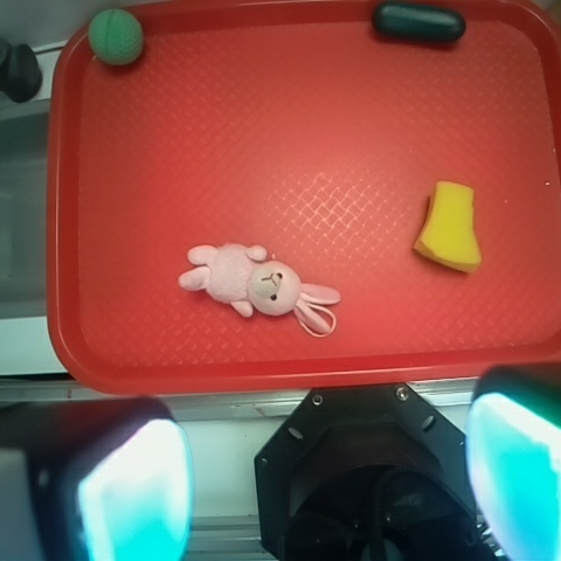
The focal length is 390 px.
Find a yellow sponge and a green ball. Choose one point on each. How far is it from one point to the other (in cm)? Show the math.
Yellow sponge: pixel (449, 228), depth ≈ 28.2 cm
Green ball: pixel (117, 35), depth ≈ 27.8 cm
Offset in the image plane ≈ 29.3 cm
Depth offset = 28.2 − 27.8 = 0.4 cm
Total distance = √(offset in the image plane² + depth offset²) = √(29.3² + 0.4²) = 29.3 cm
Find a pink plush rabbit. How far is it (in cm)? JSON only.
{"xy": [249, 278], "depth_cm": 27.4}
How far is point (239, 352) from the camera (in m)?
0.29
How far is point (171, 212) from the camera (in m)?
0.29
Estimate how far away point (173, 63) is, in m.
0.30
